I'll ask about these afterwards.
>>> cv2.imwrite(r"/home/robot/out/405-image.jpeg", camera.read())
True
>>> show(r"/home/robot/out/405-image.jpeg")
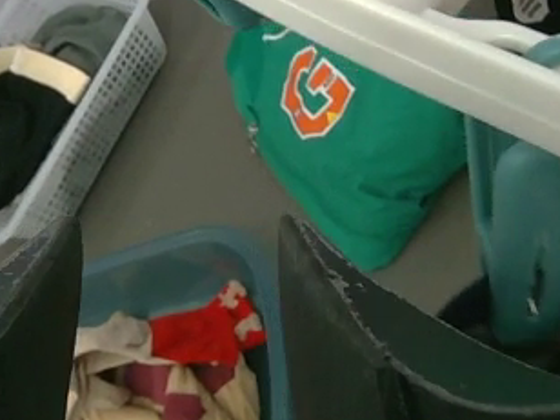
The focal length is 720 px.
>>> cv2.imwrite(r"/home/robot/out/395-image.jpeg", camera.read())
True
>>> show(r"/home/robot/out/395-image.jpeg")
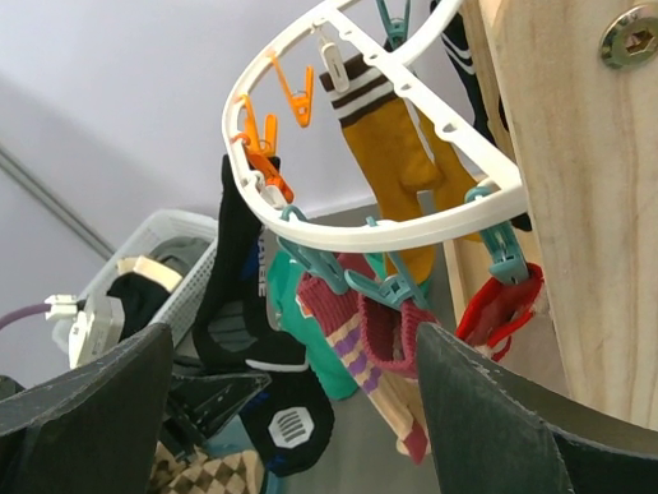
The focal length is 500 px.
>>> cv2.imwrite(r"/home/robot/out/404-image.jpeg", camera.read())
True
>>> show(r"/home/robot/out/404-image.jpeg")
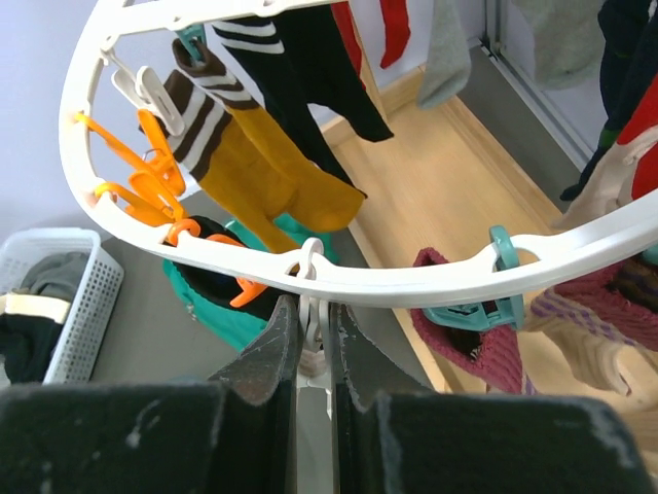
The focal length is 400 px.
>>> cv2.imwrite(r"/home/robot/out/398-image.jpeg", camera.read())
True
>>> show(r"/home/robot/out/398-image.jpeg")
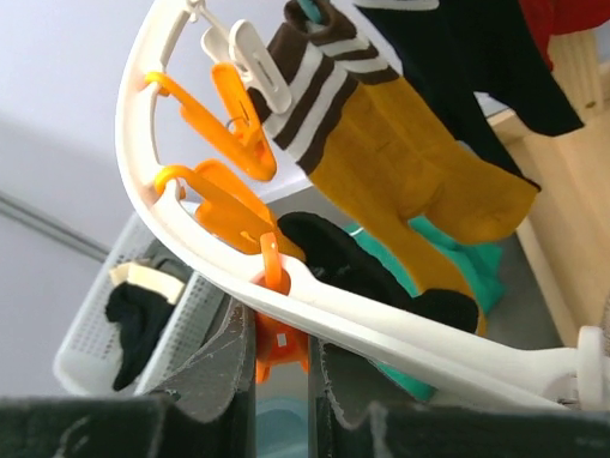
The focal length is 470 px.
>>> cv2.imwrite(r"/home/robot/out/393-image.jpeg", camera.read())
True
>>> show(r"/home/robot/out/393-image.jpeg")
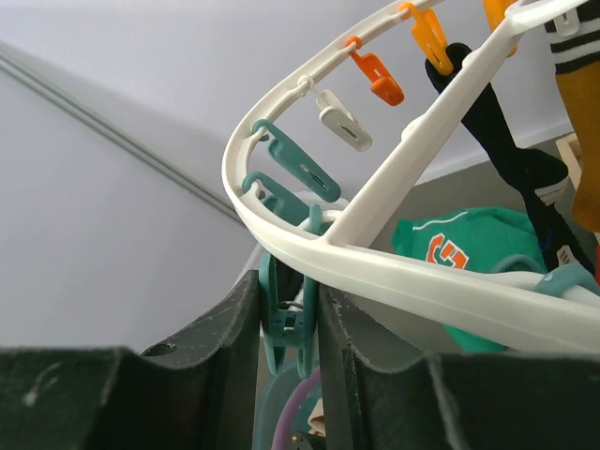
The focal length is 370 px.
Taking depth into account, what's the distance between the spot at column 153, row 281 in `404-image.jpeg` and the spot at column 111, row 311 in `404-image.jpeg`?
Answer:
9 centimetres
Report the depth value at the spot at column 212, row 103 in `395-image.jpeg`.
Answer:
87 centimetres
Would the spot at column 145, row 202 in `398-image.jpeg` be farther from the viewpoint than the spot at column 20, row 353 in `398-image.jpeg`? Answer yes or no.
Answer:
no
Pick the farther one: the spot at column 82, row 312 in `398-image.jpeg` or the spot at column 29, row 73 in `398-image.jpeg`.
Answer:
the spot at column 82, row 312 in `398-image.jpeg`
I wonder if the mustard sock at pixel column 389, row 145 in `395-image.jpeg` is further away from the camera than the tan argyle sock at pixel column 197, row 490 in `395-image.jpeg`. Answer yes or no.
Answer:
no
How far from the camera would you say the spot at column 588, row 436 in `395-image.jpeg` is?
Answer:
7 centimetres
